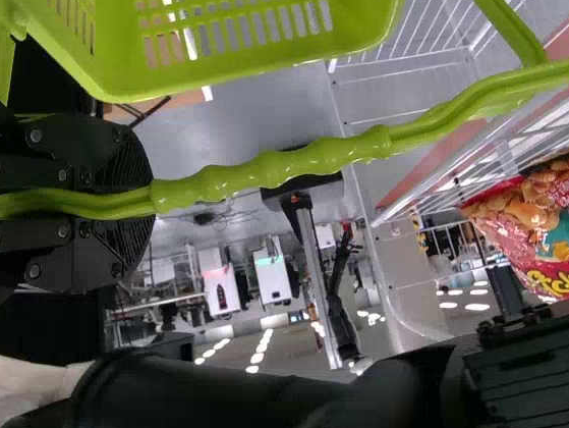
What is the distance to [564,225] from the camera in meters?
0.448

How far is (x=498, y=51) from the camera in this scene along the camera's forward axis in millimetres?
637

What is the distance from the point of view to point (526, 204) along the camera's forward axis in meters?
0.461

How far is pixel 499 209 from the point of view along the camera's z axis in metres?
0.499

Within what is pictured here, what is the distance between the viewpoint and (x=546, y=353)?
145mm

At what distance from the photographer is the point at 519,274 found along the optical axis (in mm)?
554

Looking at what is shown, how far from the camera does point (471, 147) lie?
292mm

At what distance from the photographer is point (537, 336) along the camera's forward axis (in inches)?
5.91
